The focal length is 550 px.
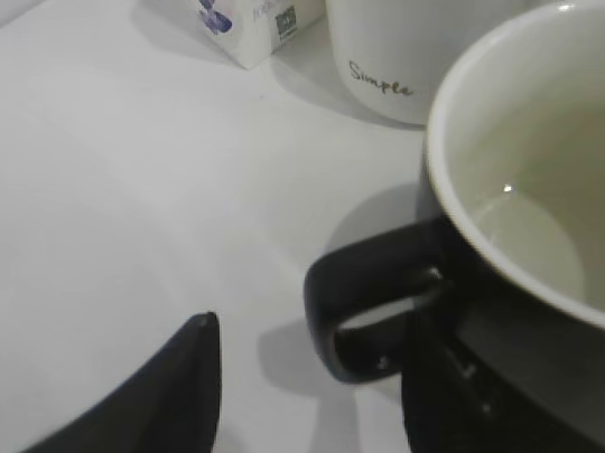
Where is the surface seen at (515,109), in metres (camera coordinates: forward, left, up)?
(0.143, -0.055, 0.030)

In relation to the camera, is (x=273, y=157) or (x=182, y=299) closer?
(x=182, y=299)

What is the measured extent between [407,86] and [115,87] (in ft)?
0.50

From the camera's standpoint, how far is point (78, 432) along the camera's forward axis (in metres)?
0.07

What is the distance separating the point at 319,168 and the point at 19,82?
184 mm

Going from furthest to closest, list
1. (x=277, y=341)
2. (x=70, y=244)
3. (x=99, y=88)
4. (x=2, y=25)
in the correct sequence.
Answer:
(x=2, y=25)
(x=99, y=88)
(x=70, y=244)
(x=277, y=341)

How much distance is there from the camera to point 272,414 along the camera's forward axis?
173 millimetres

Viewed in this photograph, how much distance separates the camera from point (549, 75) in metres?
0.13

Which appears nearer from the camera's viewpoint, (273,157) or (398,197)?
(398,197)

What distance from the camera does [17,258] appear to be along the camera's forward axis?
0.23 m

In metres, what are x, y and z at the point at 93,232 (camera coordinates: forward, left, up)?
(0.228, 0.086, -0.002)

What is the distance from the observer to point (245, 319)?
19.2cm

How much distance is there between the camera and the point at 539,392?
0.12 metres

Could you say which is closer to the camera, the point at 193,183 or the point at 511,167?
the point at 511,167

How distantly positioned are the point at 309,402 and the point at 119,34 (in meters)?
0.23

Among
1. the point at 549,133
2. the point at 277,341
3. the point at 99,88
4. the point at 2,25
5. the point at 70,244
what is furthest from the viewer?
the point at 2,25

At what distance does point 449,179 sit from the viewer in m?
0.11

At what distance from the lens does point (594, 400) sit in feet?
0.36

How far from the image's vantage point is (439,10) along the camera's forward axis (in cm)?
17.4

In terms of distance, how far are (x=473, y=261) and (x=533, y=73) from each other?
59 millimetres

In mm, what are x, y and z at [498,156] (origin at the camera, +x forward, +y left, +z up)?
(161, -57, 21)

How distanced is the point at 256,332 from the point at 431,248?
8.8cm

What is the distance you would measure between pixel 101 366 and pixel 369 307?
117 mm
